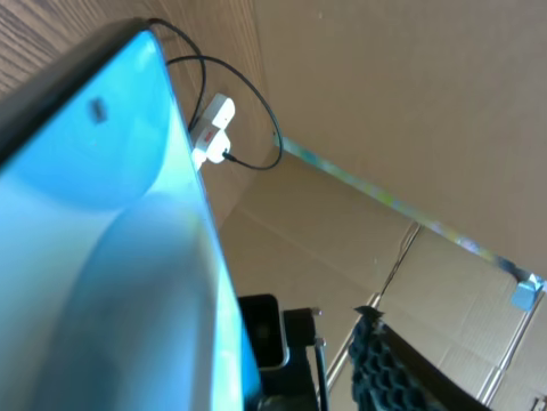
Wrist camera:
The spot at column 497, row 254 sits 905 millimetres from the camera.
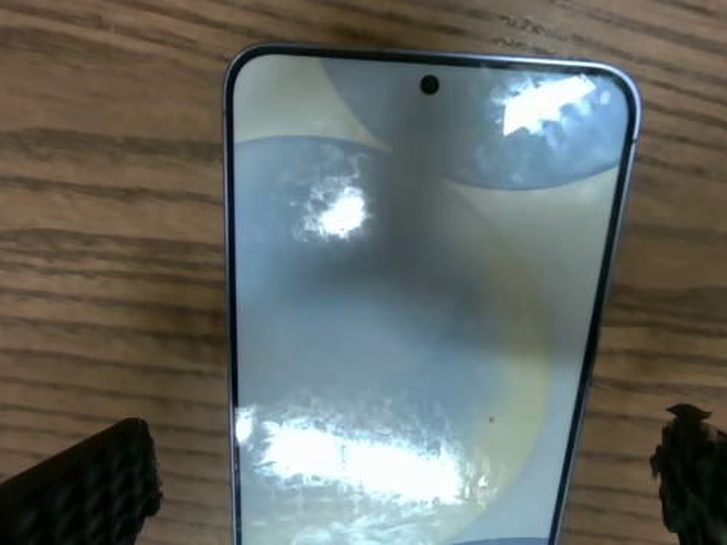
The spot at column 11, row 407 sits 124 millimetres from the camera.
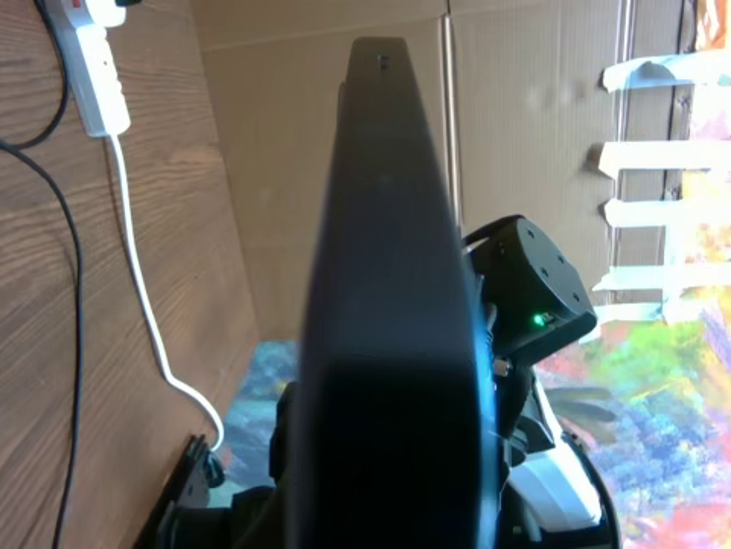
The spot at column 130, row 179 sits 583 millimetres from the camera.
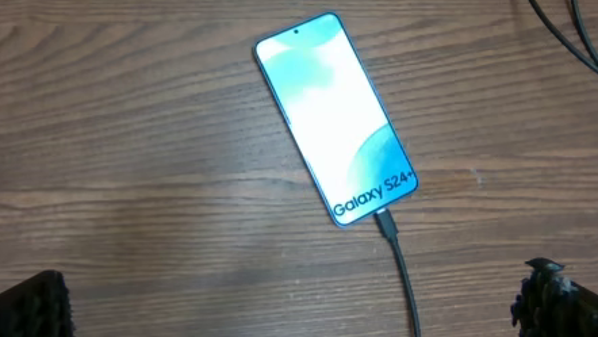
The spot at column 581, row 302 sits 83 millimetres from the camera.
